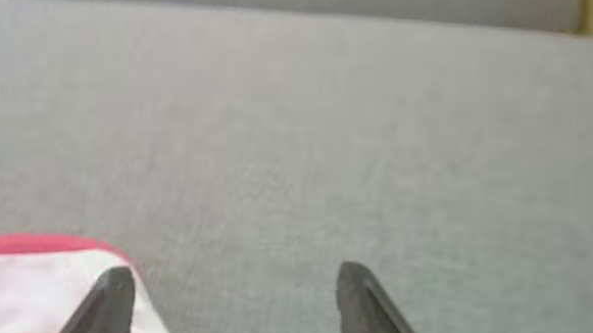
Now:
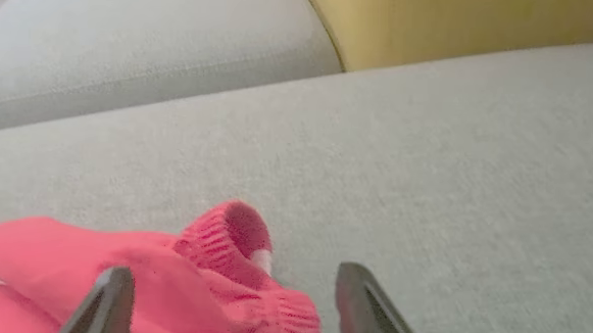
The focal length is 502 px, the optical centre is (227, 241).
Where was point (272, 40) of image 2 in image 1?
out of view
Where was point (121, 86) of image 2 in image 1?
out of view
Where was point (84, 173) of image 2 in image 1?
[192, 146]
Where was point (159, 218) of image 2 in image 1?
[288, 292]
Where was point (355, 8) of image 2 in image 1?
out of view
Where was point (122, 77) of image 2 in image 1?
out of view
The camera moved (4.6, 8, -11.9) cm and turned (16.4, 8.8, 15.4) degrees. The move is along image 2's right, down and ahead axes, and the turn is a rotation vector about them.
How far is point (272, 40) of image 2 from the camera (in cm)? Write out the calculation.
In image 1: out of view, so can't triangulate
Estimated depth ≈ 61.3 cm
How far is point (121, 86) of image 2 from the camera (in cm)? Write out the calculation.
In image 1: out of view, so can't triangulate
Estimated depth ≈ 60.2 cm
